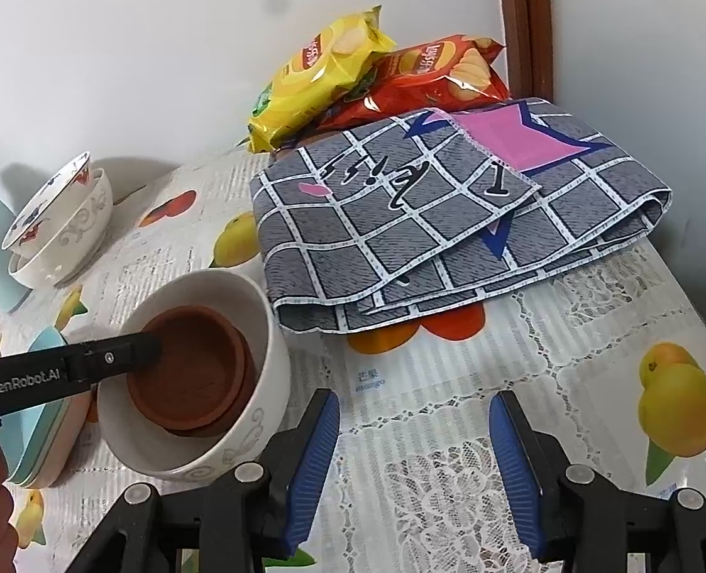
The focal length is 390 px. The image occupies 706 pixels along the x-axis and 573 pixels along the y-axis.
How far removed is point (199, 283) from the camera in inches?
8.72

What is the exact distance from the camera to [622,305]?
186 millimetres

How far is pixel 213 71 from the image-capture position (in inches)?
17.15

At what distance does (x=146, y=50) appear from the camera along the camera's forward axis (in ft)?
1.286

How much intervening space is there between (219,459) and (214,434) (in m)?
0.039

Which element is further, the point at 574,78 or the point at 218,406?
the point at 574,78

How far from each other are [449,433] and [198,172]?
44.1 cm

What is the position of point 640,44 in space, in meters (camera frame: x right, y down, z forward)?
(0.264, -0.245, 0.242)

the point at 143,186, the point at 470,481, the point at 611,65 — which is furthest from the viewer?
the point at 143,186

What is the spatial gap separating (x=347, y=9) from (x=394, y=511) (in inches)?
20.63

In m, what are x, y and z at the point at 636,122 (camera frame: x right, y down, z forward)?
(0.291, -0.181, 0.303)

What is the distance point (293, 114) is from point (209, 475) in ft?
1.083

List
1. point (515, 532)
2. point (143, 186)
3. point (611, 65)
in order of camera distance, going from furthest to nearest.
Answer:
point (143, 186)
point (611, 65)
point (515, 532)

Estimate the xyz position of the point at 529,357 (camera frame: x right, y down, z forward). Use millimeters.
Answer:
(94, 38, 191)

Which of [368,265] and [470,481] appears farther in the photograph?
[368,265]

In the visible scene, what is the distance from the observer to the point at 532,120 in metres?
0.257

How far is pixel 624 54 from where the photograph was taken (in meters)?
0.272

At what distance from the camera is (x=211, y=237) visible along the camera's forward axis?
0.349 metres

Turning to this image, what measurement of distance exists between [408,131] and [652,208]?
0.184 metres

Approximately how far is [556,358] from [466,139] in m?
0.168

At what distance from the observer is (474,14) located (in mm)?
419

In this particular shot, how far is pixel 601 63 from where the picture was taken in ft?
1.050
